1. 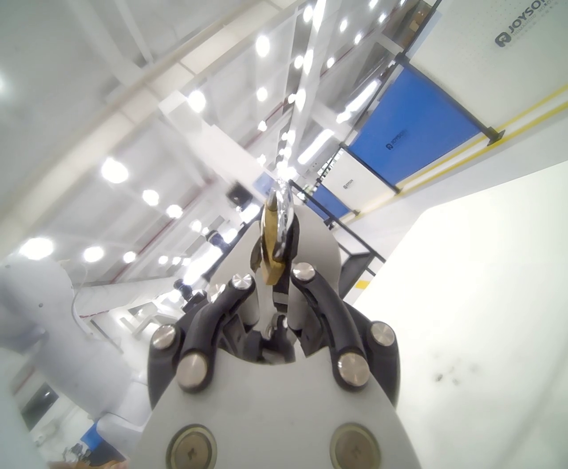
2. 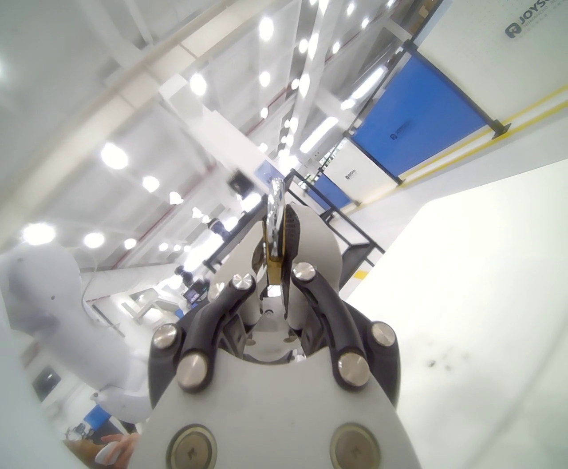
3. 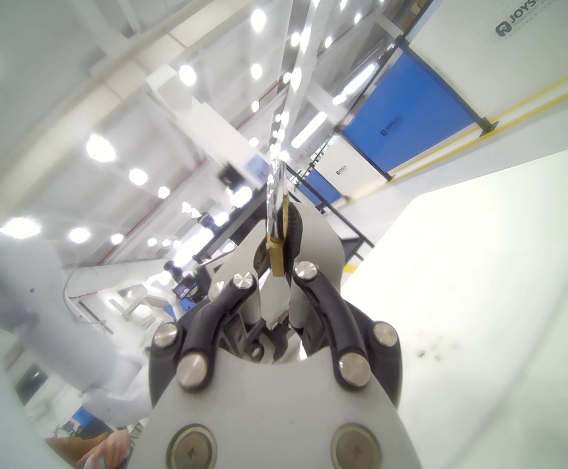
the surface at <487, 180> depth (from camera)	0.43 m
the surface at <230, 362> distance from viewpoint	0.06 m
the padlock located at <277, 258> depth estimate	0.11 m
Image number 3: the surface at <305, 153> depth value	6.32 m
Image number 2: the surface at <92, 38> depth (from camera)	2.15 m
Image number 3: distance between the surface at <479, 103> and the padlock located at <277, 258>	2.67 m
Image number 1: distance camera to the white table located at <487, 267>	0.32 m
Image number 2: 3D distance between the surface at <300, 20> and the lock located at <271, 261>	5.35 m
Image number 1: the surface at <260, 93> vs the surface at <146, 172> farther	the surface at <260, 93>
